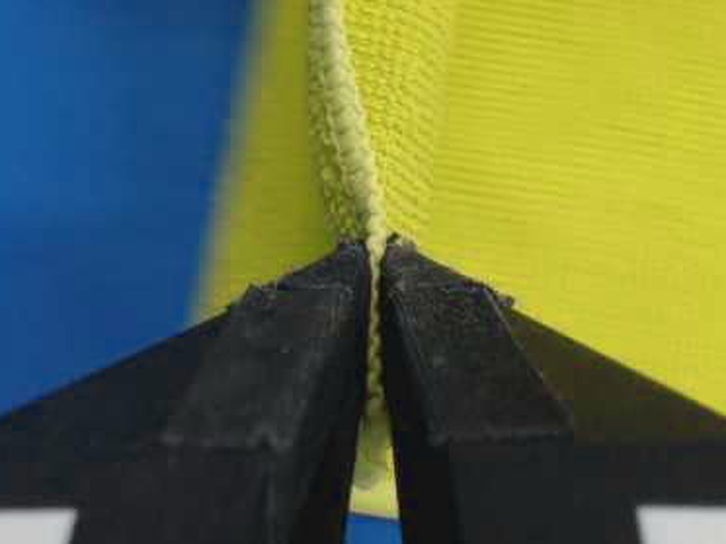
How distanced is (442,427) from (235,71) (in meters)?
0.151

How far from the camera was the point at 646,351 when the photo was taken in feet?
0.724

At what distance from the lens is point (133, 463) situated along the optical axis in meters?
0.091

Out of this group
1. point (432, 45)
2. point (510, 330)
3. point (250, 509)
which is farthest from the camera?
point (432, 45)

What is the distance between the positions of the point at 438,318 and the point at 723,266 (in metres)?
0.112

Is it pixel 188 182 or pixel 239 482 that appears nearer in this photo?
pixel 239 482

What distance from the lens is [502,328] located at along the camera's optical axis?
0.403ft

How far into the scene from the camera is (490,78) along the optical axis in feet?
0.743

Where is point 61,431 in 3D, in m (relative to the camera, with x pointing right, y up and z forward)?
(-0.023, -0.012, 0.094)

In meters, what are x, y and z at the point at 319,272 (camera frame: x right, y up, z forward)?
(-0.005, 0.000, 0.146)

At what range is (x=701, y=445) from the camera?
92 mm

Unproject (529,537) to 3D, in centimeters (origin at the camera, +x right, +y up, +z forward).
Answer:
(1.1, -1.8, 8.3)

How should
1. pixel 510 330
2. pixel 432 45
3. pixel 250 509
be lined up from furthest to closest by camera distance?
pixel 432 45 > pixel 510 330 > pixel 250 509

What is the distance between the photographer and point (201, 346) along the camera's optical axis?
0.380 feet

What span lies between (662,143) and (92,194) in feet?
0.350

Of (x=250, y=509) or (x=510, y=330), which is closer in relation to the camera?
(x=250, y=509)

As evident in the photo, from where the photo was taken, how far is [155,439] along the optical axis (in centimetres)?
9.4

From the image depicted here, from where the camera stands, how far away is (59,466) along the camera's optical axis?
9.0 centimetres

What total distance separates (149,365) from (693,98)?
5.76 inches

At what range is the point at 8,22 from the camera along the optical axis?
0.241m

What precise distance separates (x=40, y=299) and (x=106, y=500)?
0.153m

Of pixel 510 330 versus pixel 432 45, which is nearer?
pixel 510 330

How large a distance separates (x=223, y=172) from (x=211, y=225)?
0.010m
